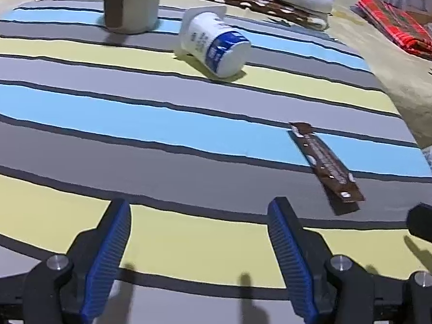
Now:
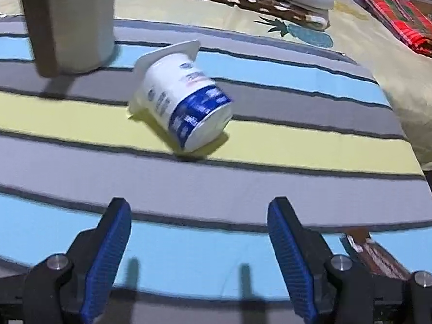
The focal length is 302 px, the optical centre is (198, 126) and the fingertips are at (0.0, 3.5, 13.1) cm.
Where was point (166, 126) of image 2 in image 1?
[203, 58]
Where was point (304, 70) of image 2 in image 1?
[301, 43]
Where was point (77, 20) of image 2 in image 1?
out of view
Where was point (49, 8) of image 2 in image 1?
out of view
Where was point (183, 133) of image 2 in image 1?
[217, 58]
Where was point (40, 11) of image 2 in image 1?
out of view
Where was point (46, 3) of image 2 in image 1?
out of view
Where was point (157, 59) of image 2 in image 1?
[197, 14]
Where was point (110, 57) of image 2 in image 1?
[155, 25]
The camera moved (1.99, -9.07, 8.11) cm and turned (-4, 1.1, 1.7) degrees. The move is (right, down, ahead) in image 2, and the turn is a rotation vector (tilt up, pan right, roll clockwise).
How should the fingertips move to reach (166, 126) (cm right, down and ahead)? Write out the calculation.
Same point in image 1: (203, 58)
Lens distortion: small
Without the rotation = (203, 58) rotated by (4, -1.1, -1.7) degrees = (195, 35)
Disparity in y = 35 - 126 = -91 px
Pixels from centre = 35 - 126 = -91 px
Depth = (focal length · move down - pixels from centre · move ahead) / disparity = (302 · (-9.07) - (-91) · 8.11) / (-91) = (-2739.14 - (-738.01)) / (-91) = -2001.13 / (-91) = 22.0 cm
Right of the camera = (x - centre x) · depth / focal length = (166 - 198) · 22.0 / 302 = -2.3 cm
Down from the camera = (y - centre y) · depth / focal length = (126 - 126) · 22.0 / 302 = 0.0 cm
Offset = (right, down, depth) - fingertips = (-2.3, 0.0, 22.0) - (0.0, 3.5, 13.1) = (-2.3, -3.5, 8.9) cm
Between the fingers? no
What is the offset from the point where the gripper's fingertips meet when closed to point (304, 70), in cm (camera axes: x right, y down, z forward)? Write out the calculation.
Same point in image 1: (301, 43)
Lens distortion: too large to triangulate
Estimated depth ≈ 33.0 cm
Right of the camera ≈ 12.3 cm
Down from the camera ≈ -6.6 cm
Offset = (right, down, depth) - fingertips = (12.3, -6.6, 33.0) - (0.0, 3.5, 13.1) = (12.3, -10.1, 19.9) cm
Between the fingers? no
